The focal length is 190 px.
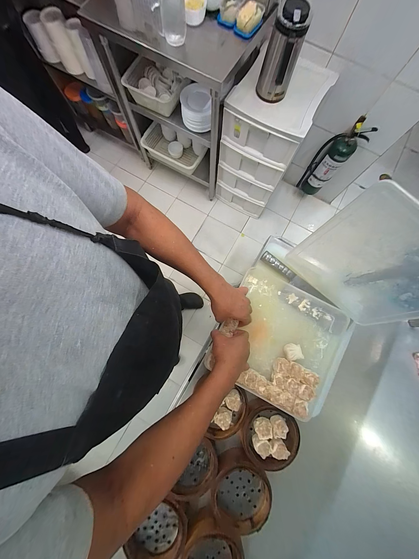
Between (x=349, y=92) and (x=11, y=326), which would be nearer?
(x=11, y=326)

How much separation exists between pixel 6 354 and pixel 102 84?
161.1 centimetres

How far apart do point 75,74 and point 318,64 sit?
1357 mm

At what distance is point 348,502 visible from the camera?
0.568 metres

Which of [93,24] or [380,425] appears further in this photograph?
[93,24]

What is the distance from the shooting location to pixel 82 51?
102.3 centimetres

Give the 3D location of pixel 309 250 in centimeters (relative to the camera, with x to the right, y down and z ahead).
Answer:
(26.1, -7.6, 50.1)

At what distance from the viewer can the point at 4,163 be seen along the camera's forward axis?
161 millimetres

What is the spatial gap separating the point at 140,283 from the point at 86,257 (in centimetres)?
8.8

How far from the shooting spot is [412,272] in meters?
0.386

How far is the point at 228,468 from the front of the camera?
0.463 meters

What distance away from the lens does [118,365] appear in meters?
0.222

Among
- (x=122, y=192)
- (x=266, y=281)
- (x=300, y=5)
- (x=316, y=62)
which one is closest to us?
(x=122, y=192)

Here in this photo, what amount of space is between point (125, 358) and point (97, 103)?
1734 millimetres

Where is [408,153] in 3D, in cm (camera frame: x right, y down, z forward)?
(174.2, -110.3, 169.3)

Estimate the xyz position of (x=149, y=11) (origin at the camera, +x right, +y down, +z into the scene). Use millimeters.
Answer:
(-269, -1207, 871)

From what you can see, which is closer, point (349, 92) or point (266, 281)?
point (266, 281)

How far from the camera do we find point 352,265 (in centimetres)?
46.3

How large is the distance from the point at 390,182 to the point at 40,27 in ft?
5.962

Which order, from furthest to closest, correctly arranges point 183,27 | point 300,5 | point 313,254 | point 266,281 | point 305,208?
point 305,208 > point 183,27 > point 300,5 > point 266,281 > point 313,254

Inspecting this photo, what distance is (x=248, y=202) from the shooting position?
4.689ft

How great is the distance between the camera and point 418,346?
58.7 cm

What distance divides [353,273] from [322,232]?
0.440 feet
